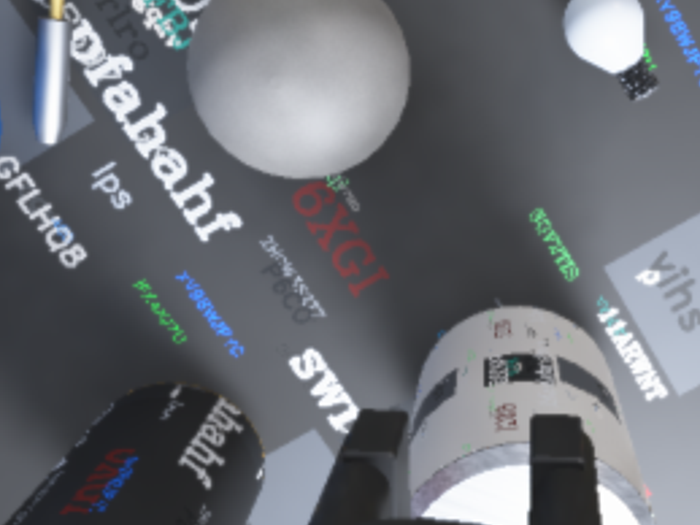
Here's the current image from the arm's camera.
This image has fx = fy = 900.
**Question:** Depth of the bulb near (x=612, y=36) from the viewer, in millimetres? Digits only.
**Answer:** 272

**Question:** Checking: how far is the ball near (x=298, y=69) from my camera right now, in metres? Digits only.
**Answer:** 0.250

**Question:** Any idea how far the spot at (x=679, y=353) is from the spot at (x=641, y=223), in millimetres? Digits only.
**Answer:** 54

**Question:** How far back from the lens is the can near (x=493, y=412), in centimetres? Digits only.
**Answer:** 25.0

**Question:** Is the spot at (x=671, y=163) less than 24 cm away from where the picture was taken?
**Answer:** no

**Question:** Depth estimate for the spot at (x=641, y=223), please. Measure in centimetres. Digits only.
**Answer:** 31.4

